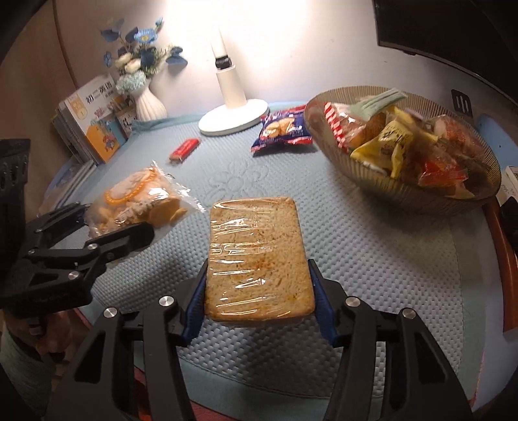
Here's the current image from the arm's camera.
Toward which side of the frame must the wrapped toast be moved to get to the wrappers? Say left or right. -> Right
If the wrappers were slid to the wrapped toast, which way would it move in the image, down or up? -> Down
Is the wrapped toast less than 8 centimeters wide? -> Yes
